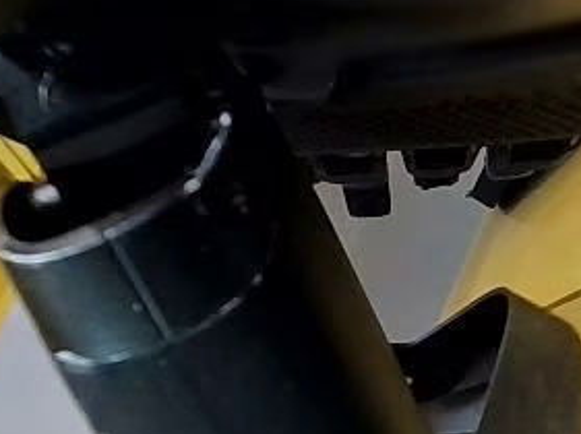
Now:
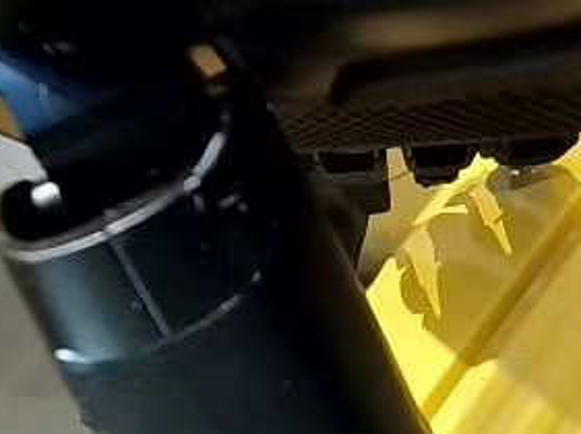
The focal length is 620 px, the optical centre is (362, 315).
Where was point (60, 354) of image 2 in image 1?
on the gripper
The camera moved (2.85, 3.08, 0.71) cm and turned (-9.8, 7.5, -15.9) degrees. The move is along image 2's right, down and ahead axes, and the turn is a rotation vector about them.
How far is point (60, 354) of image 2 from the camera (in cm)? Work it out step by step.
Match in image 1: it moves with the camera, so can't triangulate
Depth by eye ~ 5.5 cm
